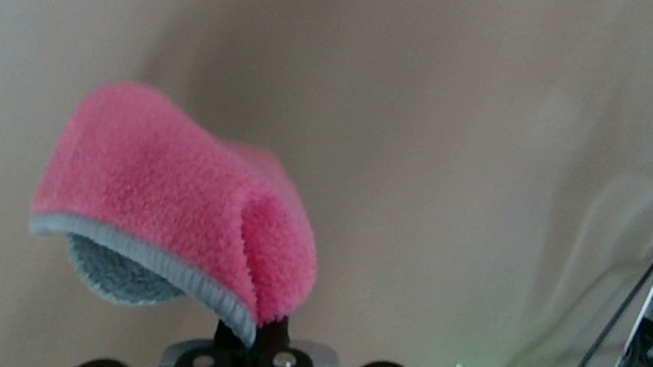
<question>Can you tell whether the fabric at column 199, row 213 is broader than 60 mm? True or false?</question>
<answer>True.</answer>
